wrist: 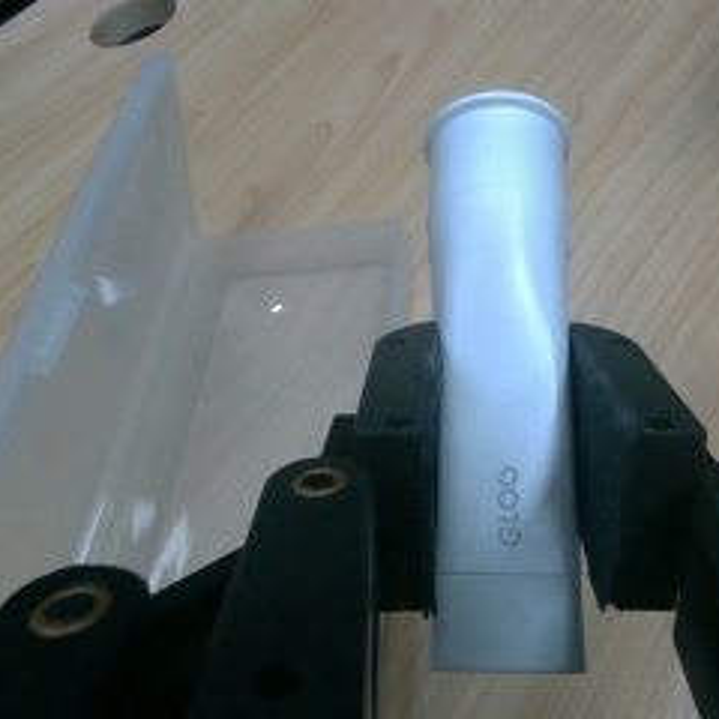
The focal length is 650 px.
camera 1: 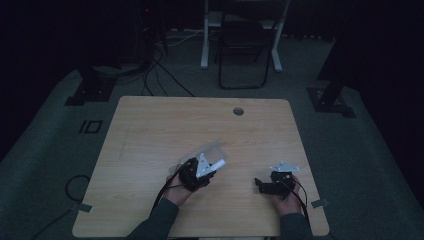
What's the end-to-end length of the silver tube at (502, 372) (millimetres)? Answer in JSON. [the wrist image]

{"result_mm": 83}

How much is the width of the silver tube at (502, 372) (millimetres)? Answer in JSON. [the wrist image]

{"result_mm": 17}

